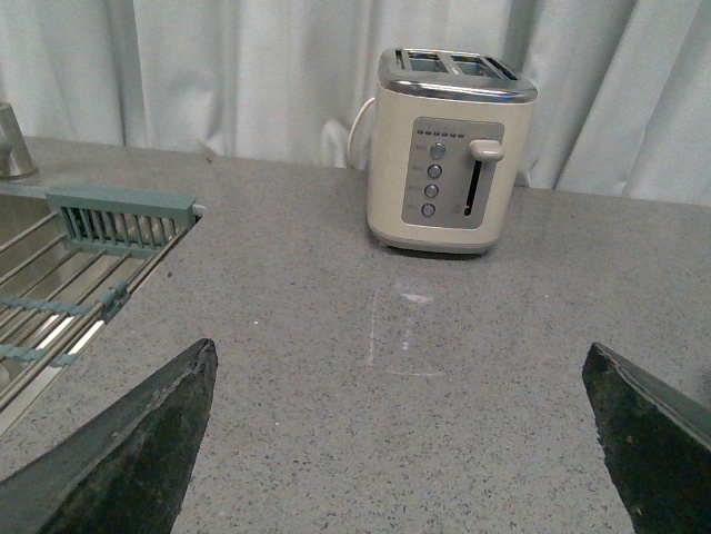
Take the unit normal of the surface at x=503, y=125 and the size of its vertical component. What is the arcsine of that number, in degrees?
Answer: 4
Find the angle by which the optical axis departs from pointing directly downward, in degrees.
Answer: 57
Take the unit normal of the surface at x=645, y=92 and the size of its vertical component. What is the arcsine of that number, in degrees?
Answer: 2
